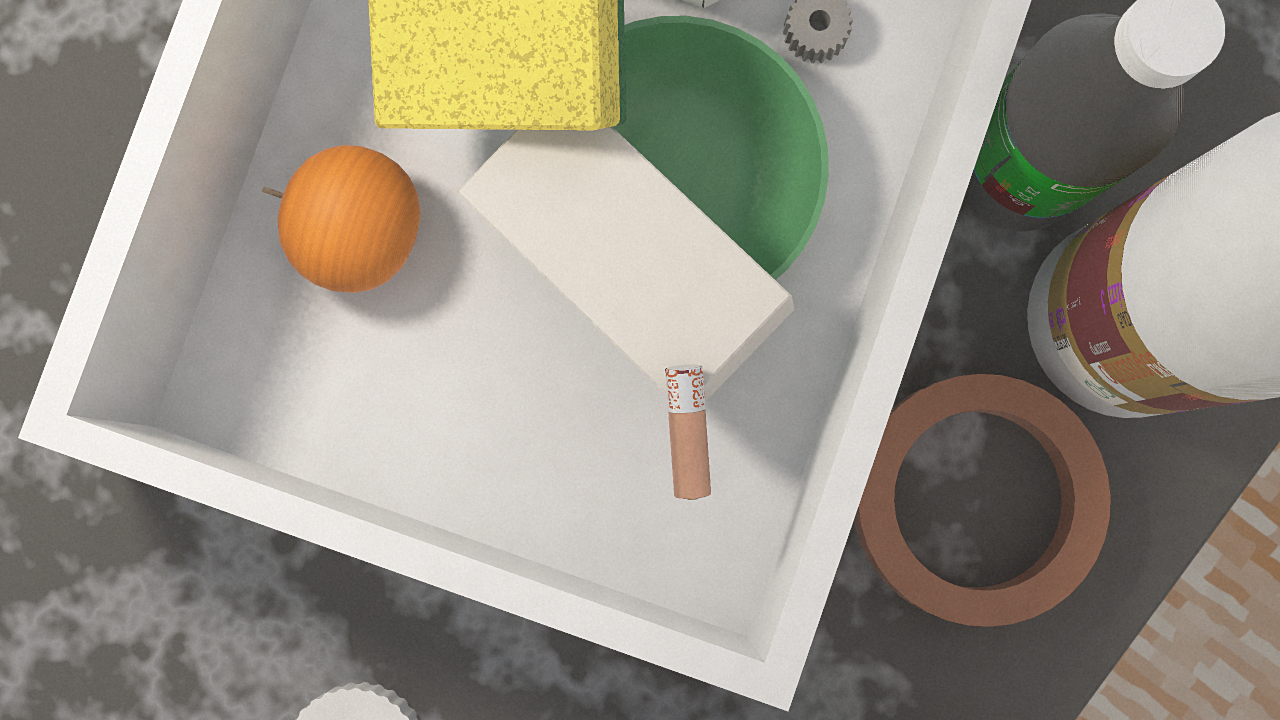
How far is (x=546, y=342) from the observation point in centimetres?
77.9

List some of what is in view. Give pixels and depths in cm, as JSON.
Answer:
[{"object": "battery", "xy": [688, 431], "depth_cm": 67.9}, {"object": "gear", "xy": [815, 39], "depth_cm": 76.9}]

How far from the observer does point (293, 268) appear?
2.566 ft

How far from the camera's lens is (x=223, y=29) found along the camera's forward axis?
2.249ft

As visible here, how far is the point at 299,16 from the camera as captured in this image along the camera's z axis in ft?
2.56

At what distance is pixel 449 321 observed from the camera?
0.78 meters

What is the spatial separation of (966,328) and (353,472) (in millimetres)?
274

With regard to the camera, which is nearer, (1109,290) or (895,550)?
(1109,290)

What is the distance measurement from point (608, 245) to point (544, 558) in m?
0.15

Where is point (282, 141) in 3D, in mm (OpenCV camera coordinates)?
(-157, -96, 786)

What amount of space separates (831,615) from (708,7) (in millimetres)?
271

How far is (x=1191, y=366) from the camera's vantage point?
23.66 inches

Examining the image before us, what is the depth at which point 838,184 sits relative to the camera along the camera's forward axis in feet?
2.57

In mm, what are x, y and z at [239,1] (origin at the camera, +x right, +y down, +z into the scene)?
(-155, -139, 693)

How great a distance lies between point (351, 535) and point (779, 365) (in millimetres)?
215

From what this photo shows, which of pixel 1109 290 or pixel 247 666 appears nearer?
pixel 1109 290

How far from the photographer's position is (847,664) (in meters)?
0.77
